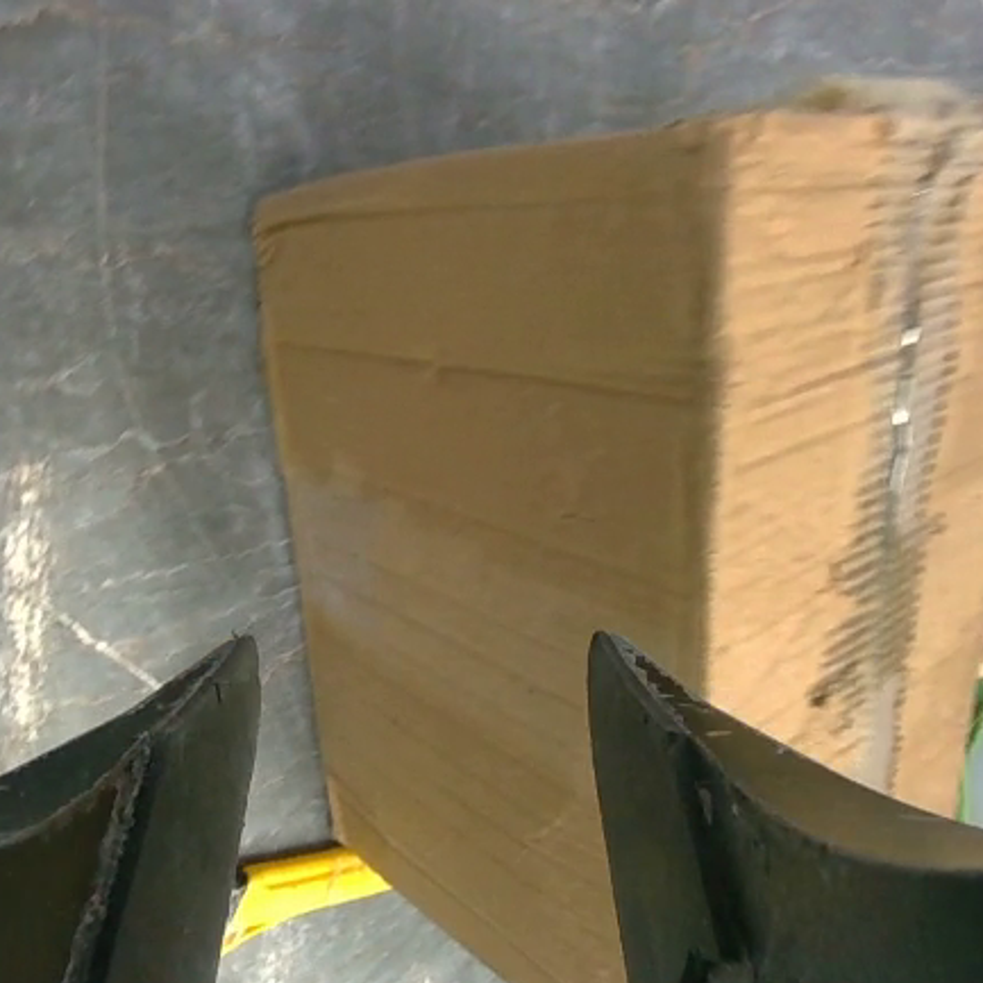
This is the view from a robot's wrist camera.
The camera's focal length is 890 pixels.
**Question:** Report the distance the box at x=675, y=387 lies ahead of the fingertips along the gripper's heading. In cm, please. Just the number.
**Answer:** 5

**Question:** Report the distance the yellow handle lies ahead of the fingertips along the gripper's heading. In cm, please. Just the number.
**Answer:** 4

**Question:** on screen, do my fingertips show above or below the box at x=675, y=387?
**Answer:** below

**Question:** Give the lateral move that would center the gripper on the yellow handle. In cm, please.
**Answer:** 4 to the left

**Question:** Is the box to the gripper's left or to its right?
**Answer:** right

